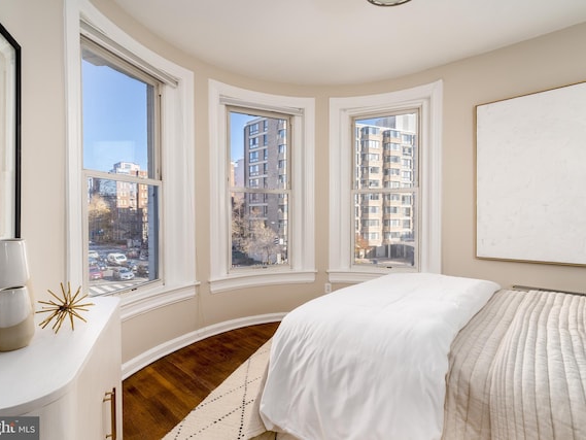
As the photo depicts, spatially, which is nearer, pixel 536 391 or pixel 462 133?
pixel 536 391

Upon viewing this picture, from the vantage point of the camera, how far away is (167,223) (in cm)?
263

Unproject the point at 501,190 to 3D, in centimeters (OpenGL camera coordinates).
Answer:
(173, 25, -263)

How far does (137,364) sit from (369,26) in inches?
116

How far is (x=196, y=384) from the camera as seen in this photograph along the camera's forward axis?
6.90ft

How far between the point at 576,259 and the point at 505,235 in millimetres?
472

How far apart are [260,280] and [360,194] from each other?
1.40 metres

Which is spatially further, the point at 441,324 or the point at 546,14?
the point at 546,14

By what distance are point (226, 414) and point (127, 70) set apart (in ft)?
7.72

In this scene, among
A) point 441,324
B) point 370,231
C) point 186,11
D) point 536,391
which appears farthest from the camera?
point 370,231

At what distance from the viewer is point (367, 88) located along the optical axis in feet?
10.8

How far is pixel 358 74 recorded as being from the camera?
3110 millimetres

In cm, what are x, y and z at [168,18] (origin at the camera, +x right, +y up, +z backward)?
(-86, 139, -222)

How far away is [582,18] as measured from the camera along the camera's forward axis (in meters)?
2.24

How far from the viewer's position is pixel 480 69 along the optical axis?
273 centimetres

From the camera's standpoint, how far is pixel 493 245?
8.81ft

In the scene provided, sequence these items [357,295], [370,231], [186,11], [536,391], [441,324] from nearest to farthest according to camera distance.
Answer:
[536,391]
[441,324]
[357,295]
[186,11]
[370,231]

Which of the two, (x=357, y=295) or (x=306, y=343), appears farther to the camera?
(x=357, y=295)

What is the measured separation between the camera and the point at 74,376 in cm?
74

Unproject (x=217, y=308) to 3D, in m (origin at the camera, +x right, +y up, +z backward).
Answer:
(-0.70, -0.83, -3.00)

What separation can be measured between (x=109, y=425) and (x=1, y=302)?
57 cm

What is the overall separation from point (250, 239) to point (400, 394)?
242 centimetres

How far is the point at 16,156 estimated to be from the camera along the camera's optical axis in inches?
49.9
